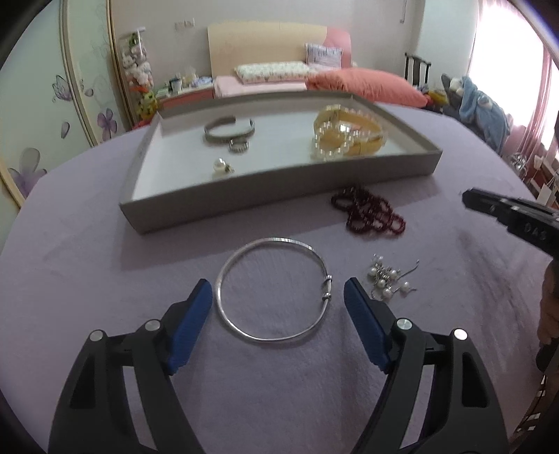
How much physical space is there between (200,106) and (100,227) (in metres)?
0.22

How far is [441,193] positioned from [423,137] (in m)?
0.08

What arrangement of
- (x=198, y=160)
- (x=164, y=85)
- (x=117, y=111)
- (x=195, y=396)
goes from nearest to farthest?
(x=195, y=396), (x=198, y=160), (x=117, y=111), (x=164, y=85)

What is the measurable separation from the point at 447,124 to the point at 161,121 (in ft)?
2.10

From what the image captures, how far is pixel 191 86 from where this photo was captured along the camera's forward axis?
56.99 inches

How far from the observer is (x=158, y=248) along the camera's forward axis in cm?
14.4

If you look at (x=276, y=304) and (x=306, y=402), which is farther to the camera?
(x=276, y=304)

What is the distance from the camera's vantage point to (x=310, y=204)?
0.570ft

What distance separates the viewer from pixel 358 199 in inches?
6.67

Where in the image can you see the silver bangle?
(273, 288)

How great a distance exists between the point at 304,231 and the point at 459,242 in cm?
15.5

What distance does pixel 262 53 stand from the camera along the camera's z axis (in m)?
1.53

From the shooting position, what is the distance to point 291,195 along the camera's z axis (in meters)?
0.17

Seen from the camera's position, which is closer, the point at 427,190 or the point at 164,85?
the point at 427,190

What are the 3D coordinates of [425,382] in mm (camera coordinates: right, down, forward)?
(92, 97, 83)

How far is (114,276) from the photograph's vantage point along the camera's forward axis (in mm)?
126

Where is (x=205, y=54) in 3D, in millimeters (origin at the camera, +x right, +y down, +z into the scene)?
(-679, -1613, 1415)

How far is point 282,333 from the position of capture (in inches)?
4.37
